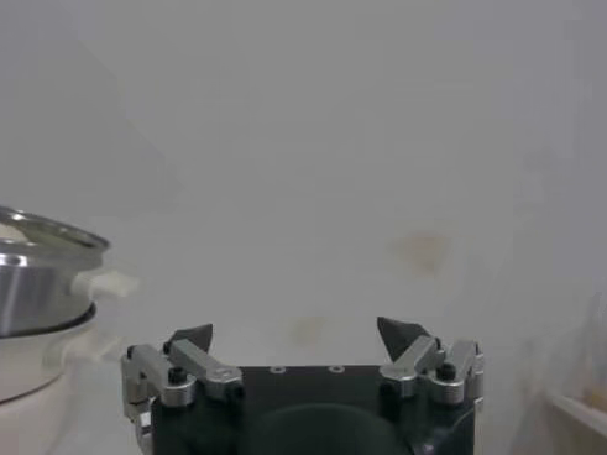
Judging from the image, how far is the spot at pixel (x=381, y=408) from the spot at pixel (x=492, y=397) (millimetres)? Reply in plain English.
Somewhere around 659 mm.

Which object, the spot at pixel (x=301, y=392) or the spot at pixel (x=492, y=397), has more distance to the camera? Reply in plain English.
The spot at pixel (x=492, y=397) is farther.

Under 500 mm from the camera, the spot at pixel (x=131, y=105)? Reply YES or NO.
NO

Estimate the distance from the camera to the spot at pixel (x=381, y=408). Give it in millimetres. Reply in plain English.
The camera is 145 mm from the spot at pixel (x=381, y=408).

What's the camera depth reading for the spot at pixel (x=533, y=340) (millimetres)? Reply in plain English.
Somewhere near 691 mm.

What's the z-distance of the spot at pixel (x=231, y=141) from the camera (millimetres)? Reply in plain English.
About 682 mm.

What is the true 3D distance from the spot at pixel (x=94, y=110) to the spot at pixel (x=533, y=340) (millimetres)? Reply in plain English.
That's roughly 836 mm.

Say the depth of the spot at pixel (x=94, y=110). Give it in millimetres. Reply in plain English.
Maybe 691 mm.

